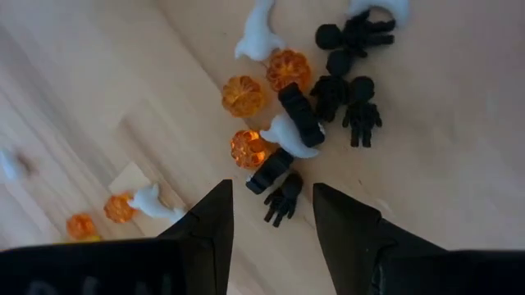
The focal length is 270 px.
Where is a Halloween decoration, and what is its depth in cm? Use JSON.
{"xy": [281, 200], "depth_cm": 15.5}
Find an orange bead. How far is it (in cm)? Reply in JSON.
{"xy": [289, 70], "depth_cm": 13.5}
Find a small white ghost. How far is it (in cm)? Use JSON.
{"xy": [259, 41], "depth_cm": 13.4}
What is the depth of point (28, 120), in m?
0.23
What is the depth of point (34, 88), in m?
0.21
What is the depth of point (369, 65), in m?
0.13
